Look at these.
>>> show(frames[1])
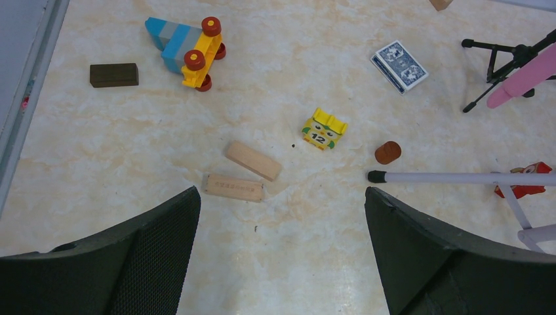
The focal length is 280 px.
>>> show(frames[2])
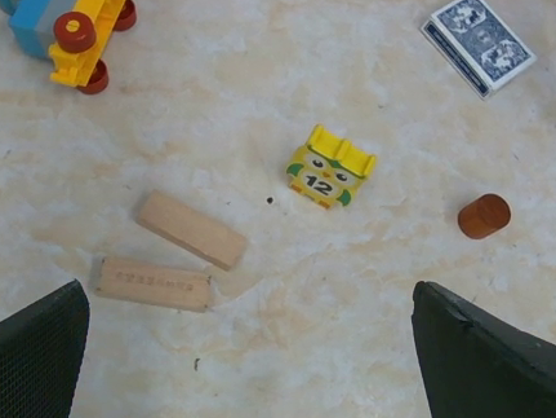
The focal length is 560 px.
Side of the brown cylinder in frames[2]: right.
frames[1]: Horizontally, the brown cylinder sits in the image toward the right.
